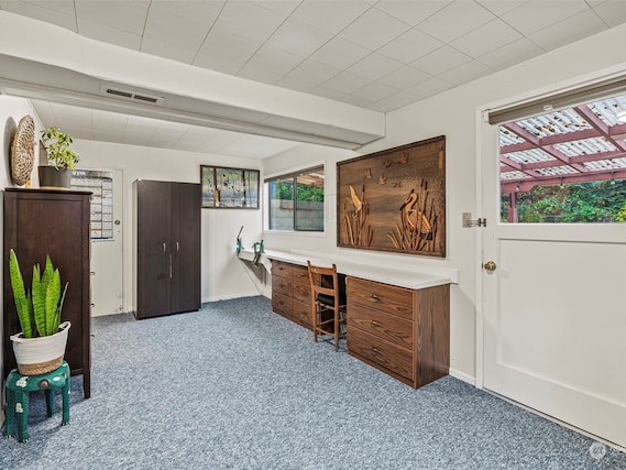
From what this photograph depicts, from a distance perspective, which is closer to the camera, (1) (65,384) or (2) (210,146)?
(1) (65,384)

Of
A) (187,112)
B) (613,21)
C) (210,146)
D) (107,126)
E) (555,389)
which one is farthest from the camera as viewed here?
(210,146)

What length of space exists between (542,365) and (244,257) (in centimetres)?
436

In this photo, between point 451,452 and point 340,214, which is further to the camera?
point 340,214

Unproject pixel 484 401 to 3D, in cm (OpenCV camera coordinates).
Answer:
(125, 121, 241)

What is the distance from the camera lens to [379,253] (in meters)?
3.53

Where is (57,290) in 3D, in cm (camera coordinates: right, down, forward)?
(-167, 36, 222)

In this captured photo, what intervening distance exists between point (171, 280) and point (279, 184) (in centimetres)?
230

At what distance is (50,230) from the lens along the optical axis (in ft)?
7.96

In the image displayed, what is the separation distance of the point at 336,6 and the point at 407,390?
2603 mm

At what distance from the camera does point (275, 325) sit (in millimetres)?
4232

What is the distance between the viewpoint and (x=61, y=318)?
251cm

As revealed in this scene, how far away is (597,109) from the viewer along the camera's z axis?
2.03 metres

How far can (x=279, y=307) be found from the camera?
467 cm

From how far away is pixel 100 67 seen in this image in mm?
2115

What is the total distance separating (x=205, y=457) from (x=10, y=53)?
96.8 inches

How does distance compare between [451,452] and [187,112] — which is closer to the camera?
[451,452]

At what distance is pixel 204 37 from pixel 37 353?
7.22 ft

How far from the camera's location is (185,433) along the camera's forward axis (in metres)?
2.08

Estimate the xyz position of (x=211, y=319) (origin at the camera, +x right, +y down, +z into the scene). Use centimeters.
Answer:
(-136, 114, 451)

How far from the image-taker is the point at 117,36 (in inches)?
80.9

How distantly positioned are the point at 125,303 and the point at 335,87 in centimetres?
428

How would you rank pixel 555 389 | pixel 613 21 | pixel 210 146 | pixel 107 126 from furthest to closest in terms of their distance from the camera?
pixel 210 146
pixel 107 126
pixel 555 389
pixel 613 21
